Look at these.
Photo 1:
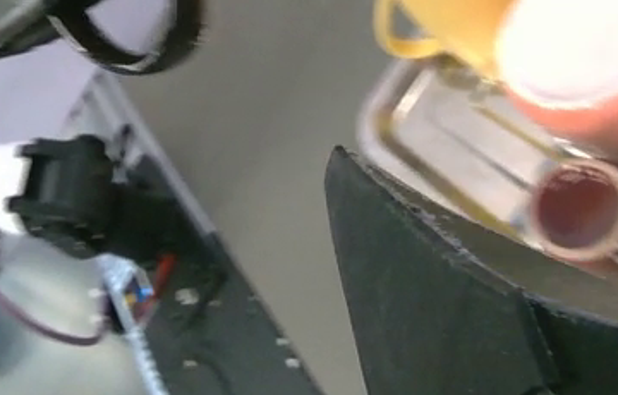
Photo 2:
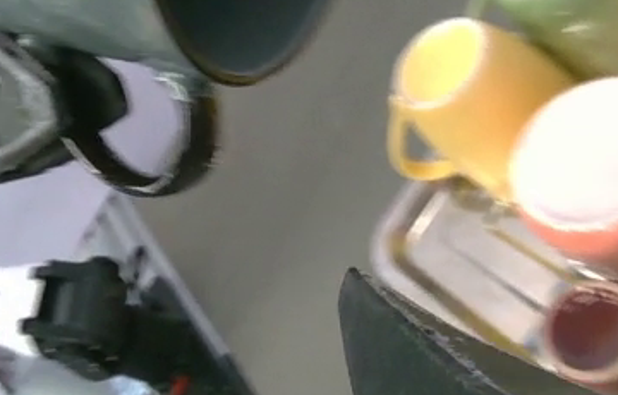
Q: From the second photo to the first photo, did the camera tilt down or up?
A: down
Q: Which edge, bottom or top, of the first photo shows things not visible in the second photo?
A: bottom
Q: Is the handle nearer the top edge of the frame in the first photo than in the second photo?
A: yes
